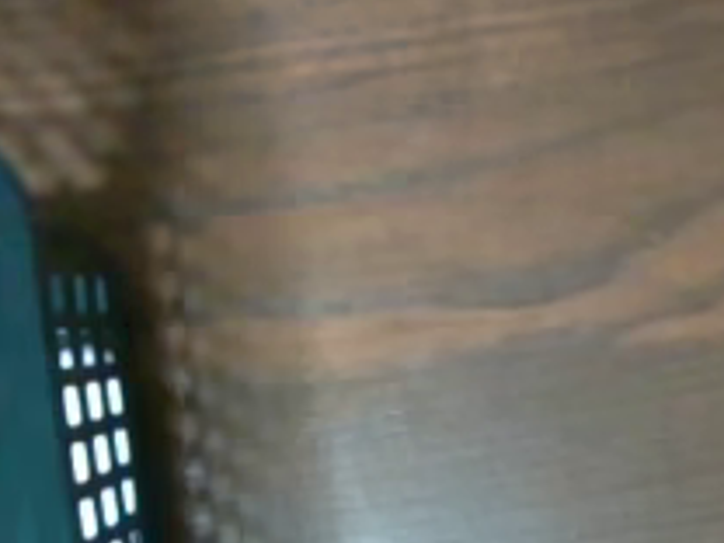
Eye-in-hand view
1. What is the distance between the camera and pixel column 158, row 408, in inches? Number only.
12.3
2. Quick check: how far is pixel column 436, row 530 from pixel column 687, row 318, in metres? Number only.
0.087
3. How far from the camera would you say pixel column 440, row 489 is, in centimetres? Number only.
29.9
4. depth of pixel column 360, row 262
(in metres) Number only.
0.305
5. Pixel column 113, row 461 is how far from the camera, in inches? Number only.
11.2
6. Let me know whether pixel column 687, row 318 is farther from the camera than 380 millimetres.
no
